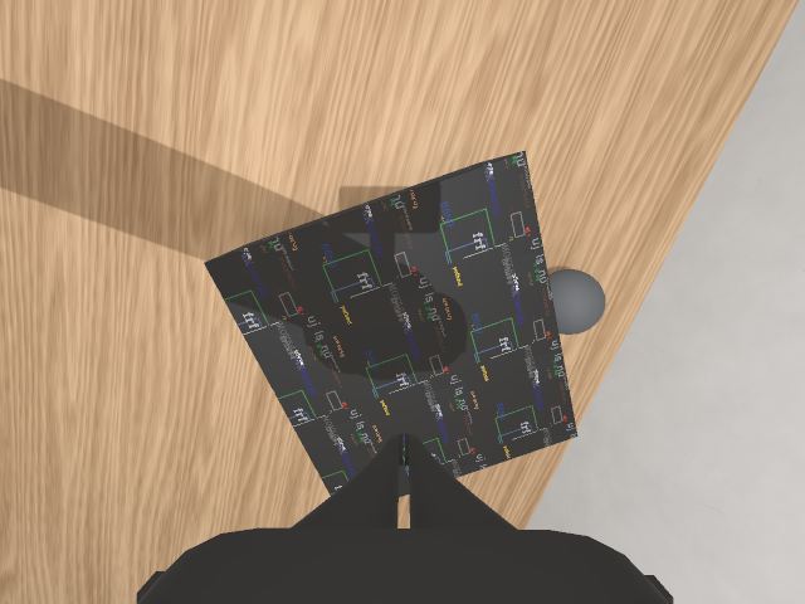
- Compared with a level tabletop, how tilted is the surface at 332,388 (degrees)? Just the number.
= 0
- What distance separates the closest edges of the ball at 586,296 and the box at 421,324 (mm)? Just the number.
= 11
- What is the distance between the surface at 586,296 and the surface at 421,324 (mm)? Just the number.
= 163
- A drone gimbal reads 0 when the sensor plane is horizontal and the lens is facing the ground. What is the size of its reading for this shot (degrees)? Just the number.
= 19
